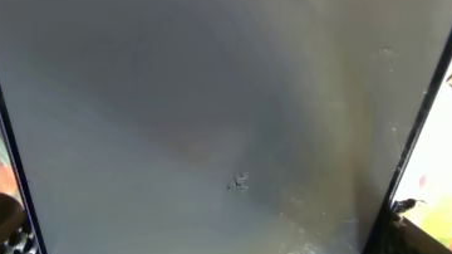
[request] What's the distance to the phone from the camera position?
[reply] The depth is 0.064 m.
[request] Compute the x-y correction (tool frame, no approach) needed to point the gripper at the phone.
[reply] About 0.006 m right and 0.056 m up.
